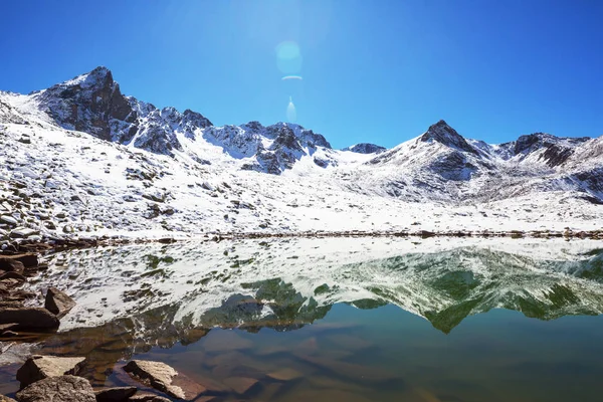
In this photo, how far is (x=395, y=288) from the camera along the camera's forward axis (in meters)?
14.0

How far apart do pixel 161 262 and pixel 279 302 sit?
1203 cm

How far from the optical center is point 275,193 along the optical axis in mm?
74688

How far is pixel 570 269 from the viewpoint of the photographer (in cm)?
1847

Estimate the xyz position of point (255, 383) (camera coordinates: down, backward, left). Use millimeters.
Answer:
(3272, -6160, 820)

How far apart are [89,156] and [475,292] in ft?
169

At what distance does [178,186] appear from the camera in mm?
49312

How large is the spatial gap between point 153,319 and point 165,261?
1237 cm

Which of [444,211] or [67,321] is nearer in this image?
[67,321]

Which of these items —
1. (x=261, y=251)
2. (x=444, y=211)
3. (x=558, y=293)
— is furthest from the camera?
(x=444, y=211)

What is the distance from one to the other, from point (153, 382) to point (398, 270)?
14705mm

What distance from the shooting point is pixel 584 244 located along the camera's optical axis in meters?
33.4

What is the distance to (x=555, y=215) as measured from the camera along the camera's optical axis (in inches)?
2635

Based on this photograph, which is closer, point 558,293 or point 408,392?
point 408,392

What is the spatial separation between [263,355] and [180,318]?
401cm

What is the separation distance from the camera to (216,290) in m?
13.9

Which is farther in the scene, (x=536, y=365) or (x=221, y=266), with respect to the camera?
(x=221, y=266)

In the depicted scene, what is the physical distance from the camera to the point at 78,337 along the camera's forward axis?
8.62 meters

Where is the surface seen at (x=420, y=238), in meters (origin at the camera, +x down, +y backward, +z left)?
(4.58, -41.72, -14.47)

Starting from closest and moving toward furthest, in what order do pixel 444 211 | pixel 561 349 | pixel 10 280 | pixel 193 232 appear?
pixel 561 349, pixel 10 280, pixel 193 232, pixel 444 211

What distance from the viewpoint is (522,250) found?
28.1 m

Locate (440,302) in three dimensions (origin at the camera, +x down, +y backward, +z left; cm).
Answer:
(345, -1172, -475)

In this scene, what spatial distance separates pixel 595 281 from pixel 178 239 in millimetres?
32135
